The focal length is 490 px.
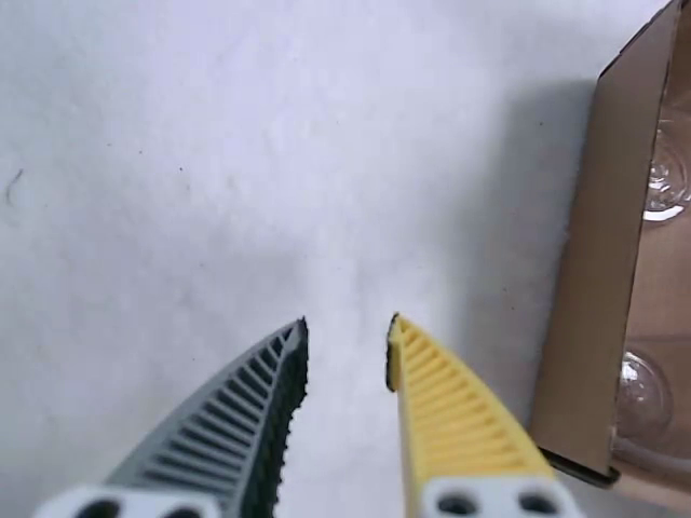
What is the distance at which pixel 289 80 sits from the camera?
19.1cm

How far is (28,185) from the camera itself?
0.179 meters

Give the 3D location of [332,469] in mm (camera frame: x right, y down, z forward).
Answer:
(-4, 70, 163)

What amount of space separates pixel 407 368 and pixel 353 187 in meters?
0.090

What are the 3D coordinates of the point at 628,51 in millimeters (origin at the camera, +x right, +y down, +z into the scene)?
(99, -73, 170)

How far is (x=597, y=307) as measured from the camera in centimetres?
14.5

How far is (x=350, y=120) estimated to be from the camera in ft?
0.617

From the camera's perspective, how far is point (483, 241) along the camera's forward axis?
0.591ft

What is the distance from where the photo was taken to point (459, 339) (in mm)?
173

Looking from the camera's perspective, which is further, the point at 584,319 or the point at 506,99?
the point at 506,99

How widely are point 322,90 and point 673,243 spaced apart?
0.143m

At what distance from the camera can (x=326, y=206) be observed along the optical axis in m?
0.181

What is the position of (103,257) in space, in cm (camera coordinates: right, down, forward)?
(-8.6, -0.1, 17.5)

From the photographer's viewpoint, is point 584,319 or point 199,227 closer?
point 584,319

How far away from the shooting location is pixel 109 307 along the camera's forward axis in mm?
171

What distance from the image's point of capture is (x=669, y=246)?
179 millimetres

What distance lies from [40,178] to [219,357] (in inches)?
3.70

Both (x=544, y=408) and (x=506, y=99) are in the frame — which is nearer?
(x=544, y=408)

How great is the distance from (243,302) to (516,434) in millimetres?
109

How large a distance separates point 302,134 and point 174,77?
0.180 ft

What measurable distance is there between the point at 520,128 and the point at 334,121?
0.237 feet
